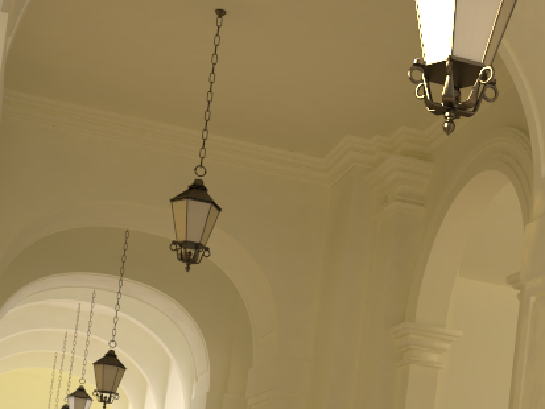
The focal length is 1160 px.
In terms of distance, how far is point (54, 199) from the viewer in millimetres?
14569

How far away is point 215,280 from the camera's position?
63.9 feet

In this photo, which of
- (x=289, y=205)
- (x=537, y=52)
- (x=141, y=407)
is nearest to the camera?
(x=537, y=52)

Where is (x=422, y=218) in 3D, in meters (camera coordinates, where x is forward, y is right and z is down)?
(13.72, 1.75, 0.16)

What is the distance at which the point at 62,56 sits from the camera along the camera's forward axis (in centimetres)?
1339

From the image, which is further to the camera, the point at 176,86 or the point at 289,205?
the point at 289,205

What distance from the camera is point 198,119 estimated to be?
48.0ft

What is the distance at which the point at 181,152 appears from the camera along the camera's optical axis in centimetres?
1509

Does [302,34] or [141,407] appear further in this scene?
[141,407]

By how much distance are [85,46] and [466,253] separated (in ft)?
27.2

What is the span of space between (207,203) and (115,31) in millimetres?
2471

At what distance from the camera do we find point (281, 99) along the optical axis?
44.9 feet

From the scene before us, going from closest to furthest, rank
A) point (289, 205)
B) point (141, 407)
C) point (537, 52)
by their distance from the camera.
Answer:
1. point (537, 52)
2. point (289, 205)
3. point (141, 407)

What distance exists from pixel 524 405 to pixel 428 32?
3543 millimetres

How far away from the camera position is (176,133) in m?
15.0

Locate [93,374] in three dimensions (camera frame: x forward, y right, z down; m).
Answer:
(35.16, -5.46, 5.08)

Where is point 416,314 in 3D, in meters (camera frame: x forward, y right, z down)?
(12.99, 1.61, 1.21)

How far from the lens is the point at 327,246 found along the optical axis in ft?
49.6

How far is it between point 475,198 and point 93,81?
460cm

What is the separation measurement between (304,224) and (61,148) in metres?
3.15

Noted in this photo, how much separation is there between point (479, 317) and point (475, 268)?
1110 mm

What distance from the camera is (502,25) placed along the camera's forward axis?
491cm
